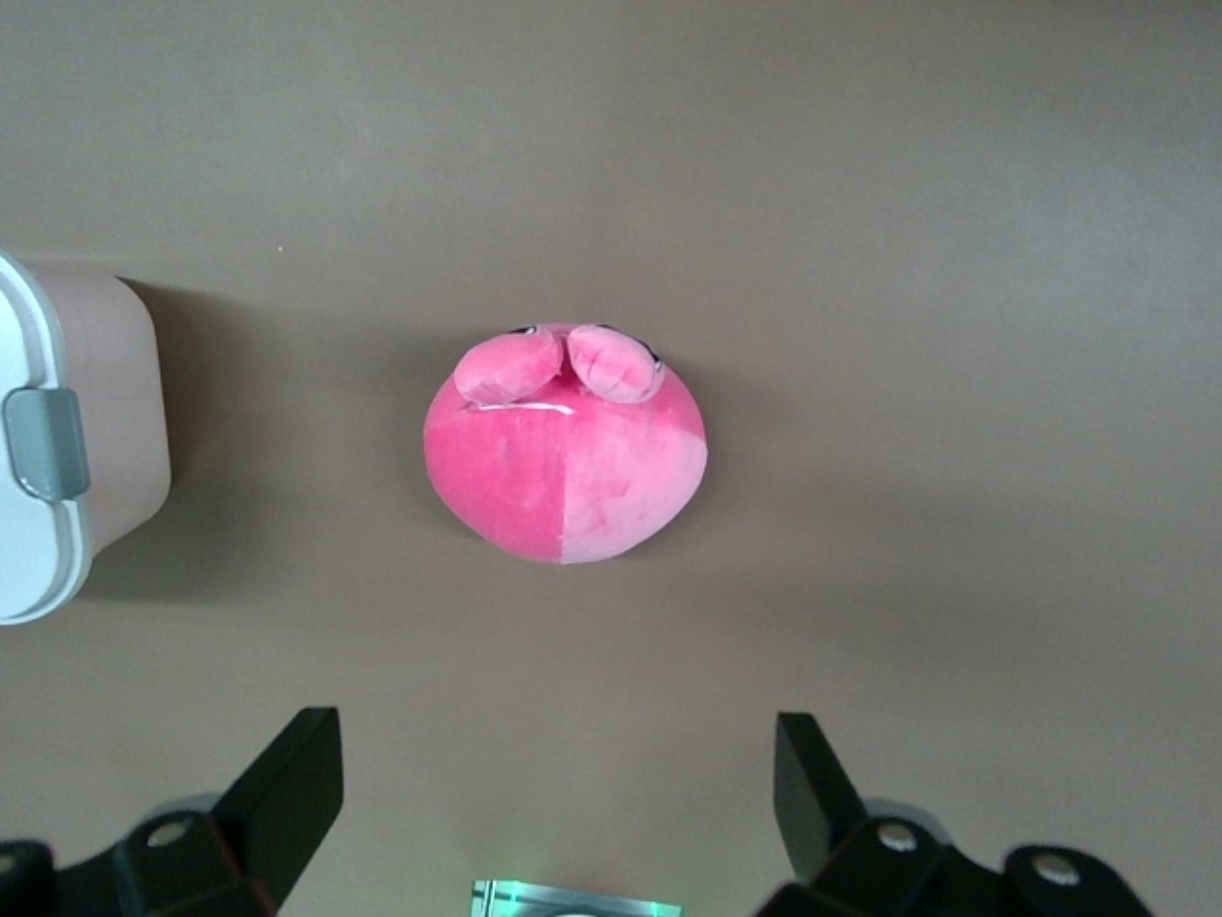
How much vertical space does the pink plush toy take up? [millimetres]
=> 167 millimetres.
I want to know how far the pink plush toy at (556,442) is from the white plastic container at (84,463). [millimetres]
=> 279 millimetres.
